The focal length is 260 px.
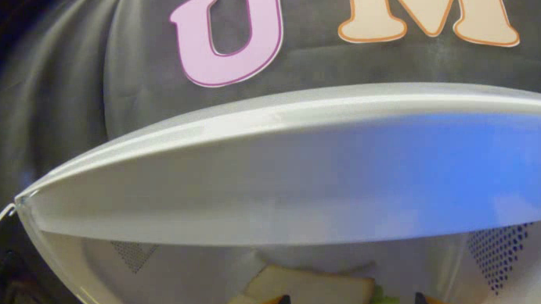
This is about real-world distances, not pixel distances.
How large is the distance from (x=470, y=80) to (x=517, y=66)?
4.94 inches

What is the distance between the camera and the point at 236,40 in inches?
18.01

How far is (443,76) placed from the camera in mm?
349

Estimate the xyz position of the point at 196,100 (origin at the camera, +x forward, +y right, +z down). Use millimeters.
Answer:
(524, -167, -130)

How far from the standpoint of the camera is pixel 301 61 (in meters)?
0.43

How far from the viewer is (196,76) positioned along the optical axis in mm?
510

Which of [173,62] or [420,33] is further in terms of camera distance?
[173,62]

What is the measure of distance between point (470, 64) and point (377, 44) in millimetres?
175

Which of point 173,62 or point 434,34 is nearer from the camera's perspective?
point 434,34

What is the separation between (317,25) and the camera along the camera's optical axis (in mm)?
398

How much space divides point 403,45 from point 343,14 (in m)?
0.12

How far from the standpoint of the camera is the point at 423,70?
361mm

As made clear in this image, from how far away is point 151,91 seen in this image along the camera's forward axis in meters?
0.56

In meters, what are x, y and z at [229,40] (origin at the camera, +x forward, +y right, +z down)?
(0.463, -0.102, -0.258)

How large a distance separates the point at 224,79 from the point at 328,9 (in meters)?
0.24

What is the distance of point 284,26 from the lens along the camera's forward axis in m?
0.42

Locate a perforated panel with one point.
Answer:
(503,252)
